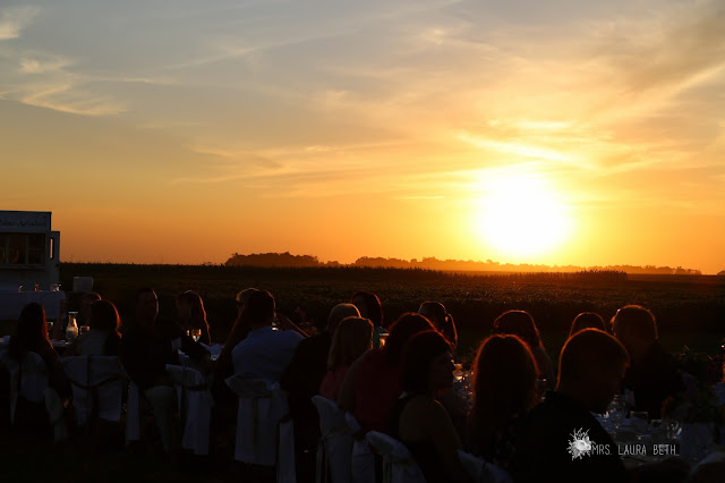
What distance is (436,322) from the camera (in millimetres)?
8273

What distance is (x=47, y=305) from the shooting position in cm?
2173

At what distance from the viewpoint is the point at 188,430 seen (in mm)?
6938

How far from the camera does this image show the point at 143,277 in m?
65.4

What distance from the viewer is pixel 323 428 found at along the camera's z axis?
518 cm

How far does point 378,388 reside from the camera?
4.84 metres

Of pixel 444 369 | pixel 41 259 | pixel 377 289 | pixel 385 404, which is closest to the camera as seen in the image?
pixel 444 369

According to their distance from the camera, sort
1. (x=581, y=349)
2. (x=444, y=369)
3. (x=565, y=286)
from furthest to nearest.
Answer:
(x=565, y=286)
(x=444, y=369)
(x=581, y=349)

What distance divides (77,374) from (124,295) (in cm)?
2835

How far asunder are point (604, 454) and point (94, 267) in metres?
76.5

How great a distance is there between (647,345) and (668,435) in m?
1.64

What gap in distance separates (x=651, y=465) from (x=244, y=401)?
3790 millimetres

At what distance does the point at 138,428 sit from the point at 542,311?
24.2 metres

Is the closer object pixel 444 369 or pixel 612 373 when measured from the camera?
pixel 612 373

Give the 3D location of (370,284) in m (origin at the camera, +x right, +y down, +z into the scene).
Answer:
(0.67, 3.36, 61.97)

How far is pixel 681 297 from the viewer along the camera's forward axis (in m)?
51.1

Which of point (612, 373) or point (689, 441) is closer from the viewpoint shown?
point (612, 373)

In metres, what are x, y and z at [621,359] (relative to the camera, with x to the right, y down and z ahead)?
(0.98, 0.45, 2.97)

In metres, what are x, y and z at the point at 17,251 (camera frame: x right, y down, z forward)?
(-10.99, 0.31, 24.98)

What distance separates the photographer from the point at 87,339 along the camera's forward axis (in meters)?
7.68

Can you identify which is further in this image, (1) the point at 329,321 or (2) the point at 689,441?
(1) the point at 329,321

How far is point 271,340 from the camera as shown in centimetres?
638

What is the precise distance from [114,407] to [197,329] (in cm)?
157
